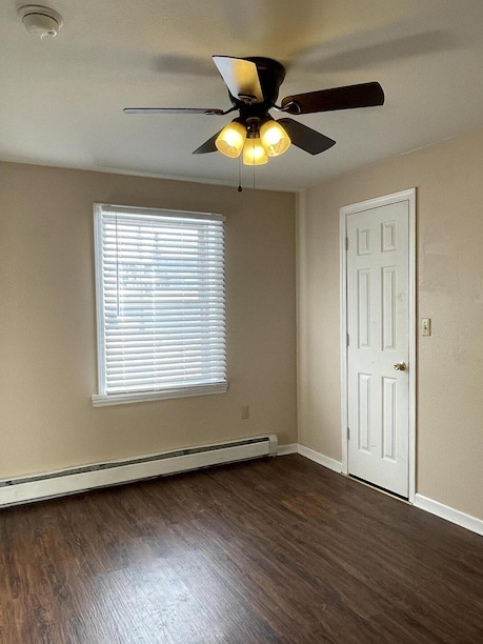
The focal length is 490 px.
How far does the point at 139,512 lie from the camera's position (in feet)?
11.2

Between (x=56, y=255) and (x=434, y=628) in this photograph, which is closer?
(x=434, y=628)

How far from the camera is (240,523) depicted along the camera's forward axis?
3216 millimetres

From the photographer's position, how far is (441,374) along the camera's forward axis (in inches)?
129

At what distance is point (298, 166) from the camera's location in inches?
150

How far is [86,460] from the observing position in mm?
3852

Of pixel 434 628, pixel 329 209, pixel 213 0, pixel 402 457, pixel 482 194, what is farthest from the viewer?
pixel 329 209

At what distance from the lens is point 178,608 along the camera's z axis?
2.31 meters

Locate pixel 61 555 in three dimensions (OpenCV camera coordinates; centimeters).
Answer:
(-107, 138, 285)

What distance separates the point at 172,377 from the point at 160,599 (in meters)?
1.99

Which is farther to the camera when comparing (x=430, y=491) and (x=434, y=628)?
(x=430, y=491)

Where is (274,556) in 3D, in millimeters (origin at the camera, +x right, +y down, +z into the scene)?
(189, 1359, 2786)

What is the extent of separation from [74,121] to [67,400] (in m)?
2.03

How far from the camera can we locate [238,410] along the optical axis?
176 inches

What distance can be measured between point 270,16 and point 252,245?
2.69 meters

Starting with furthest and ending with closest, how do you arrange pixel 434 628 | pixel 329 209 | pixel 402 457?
1. pixel 329 209
2. pixel 402 457
3. pixel 434 628

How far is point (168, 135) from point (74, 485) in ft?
8.67

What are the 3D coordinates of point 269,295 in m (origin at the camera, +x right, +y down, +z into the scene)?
(0.27, -0.25, 4.61)

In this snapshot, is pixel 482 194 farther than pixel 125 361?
No

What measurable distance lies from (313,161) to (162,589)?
9.77 feet

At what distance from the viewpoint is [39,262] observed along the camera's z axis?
3.68m

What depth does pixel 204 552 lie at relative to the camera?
9.31ft

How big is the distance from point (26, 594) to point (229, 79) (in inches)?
102
